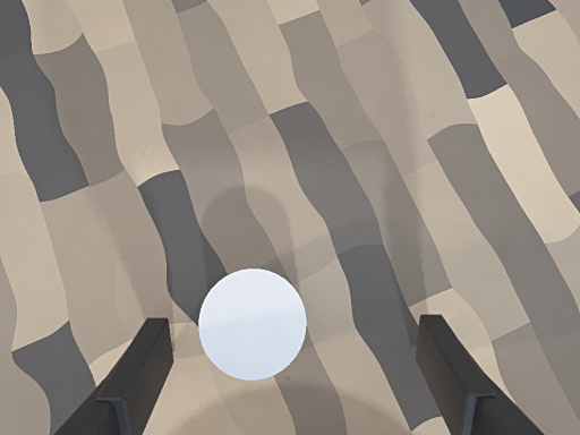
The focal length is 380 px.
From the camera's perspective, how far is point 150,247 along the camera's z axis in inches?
6.30

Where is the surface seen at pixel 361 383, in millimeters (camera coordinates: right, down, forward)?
(28, 66, 150)

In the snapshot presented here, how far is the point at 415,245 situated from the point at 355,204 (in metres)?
0.030

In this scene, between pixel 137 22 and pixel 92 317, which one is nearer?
pixel 92 317

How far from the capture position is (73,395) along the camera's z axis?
149mm

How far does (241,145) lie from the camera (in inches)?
6.65

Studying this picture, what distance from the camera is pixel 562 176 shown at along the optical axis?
16.7 cm

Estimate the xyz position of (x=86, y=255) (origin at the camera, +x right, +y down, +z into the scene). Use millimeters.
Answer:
(-85, 16, 159)

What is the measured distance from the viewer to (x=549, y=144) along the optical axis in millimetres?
169

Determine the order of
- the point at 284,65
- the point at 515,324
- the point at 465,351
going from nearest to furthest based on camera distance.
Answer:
the point at 465,351, the point at 515,324, the point at 284,65

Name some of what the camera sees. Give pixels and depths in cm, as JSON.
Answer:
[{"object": "cap", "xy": [252, 324], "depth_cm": 13.1}]

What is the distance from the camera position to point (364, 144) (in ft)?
0.555

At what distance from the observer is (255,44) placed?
0.585ft

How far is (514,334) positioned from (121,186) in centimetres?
17.6

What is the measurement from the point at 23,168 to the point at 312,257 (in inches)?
5.21

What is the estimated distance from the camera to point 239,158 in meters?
0.168

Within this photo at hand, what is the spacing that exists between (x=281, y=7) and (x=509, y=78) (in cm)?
11.2

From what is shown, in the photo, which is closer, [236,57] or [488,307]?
[488,307]
